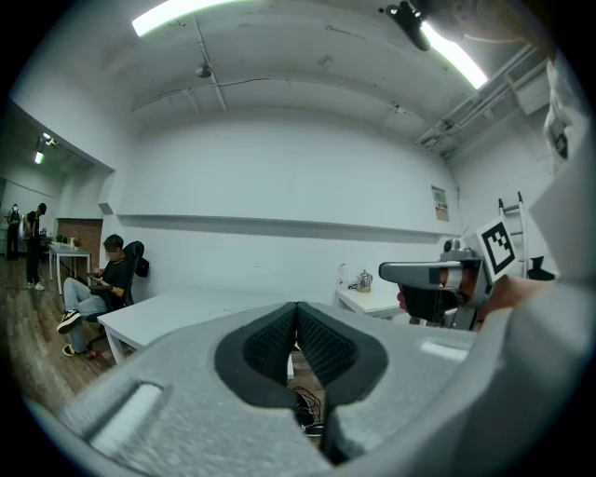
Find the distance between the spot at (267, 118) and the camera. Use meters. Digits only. 1.53
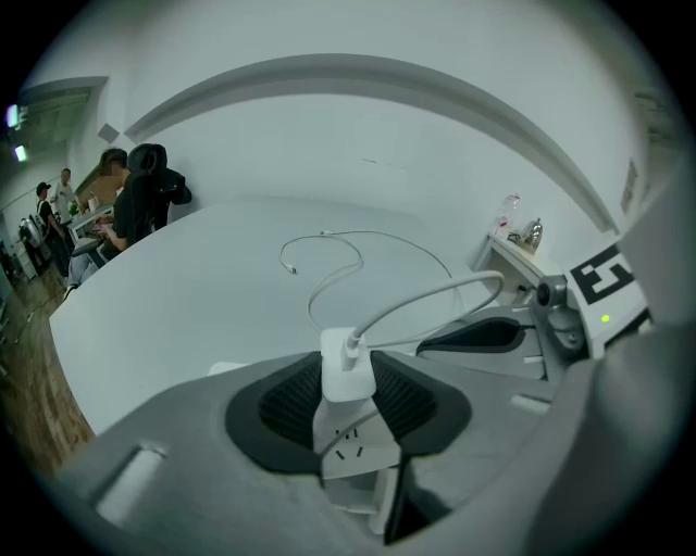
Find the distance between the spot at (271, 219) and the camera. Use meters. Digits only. 0.51
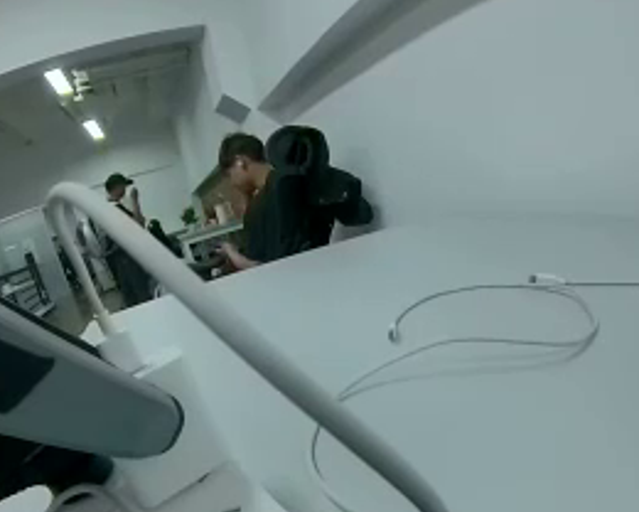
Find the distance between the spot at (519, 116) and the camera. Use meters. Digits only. 0.98
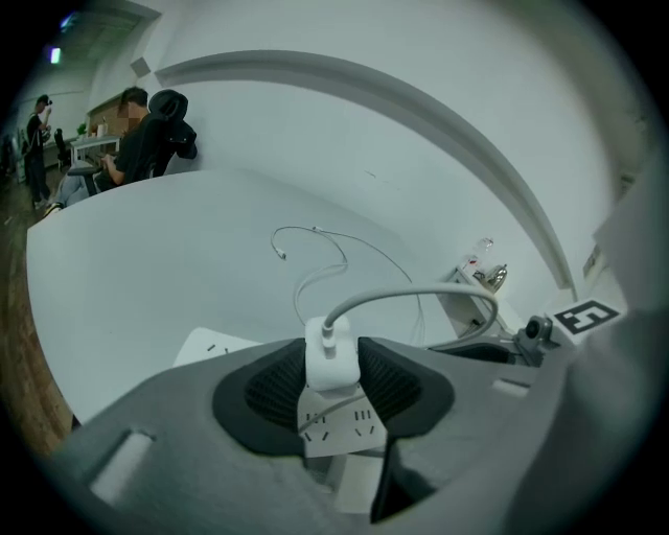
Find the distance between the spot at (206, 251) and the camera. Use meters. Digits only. 0.23
